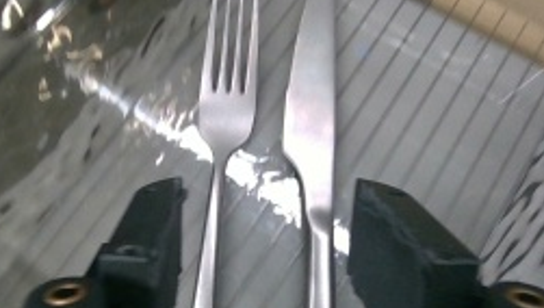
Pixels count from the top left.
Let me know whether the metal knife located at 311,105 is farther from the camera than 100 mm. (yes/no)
Yes
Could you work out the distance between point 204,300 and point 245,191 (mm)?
46
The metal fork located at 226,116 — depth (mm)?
200
